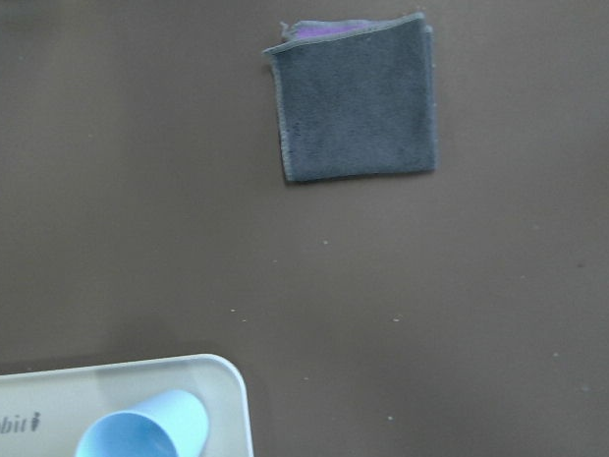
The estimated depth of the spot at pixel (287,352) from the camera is 374 mm.
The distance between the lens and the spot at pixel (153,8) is 402 mm.
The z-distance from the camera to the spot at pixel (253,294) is 380 mm.
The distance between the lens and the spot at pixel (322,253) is 374 mm.
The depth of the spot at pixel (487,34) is 366 mm.
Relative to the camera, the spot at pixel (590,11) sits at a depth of 357 mm.
